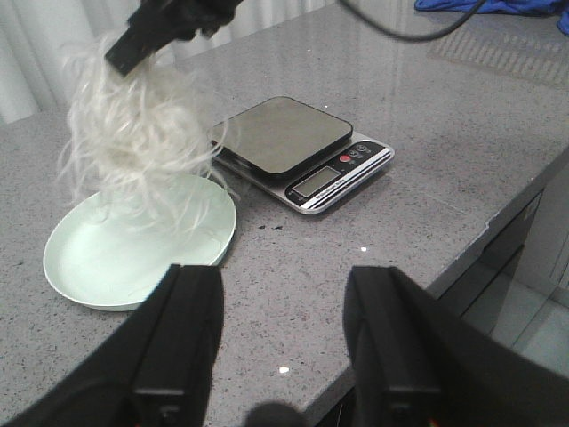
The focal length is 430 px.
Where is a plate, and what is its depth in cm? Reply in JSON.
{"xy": [105, 264], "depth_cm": 41.9}
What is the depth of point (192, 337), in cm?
8.6
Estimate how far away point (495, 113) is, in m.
0.583
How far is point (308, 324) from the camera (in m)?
0.352
